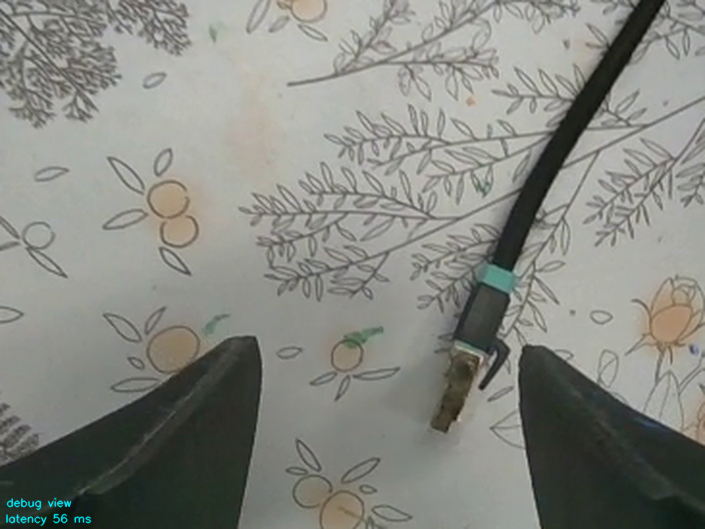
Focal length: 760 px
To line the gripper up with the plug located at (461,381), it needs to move 18 millimeters right.
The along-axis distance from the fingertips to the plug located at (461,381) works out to 20 millimeters.
